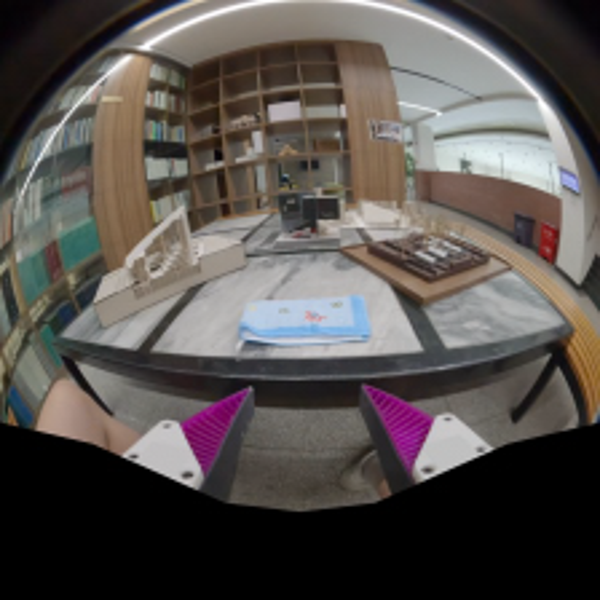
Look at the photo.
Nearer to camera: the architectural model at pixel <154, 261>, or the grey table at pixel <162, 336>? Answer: grey table
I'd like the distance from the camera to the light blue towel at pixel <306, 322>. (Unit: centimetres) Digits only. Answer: 44.7
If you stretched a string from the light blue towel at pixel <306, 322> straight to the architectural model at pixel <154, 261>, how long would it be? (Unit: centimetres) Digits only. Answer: 59.5
